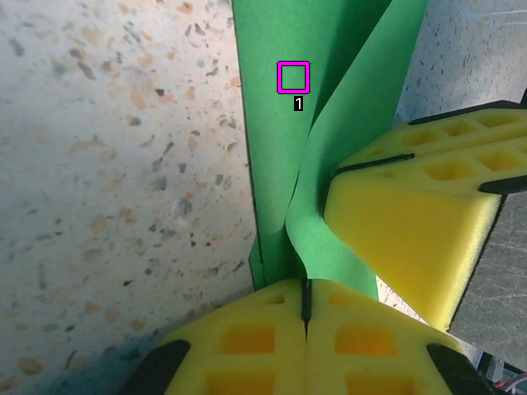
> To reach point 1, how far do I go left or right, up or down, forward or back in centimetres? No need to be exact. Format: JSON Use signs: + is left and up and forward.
{"left_cm": 0, "up_cm": 5, "forward_cm": 1}
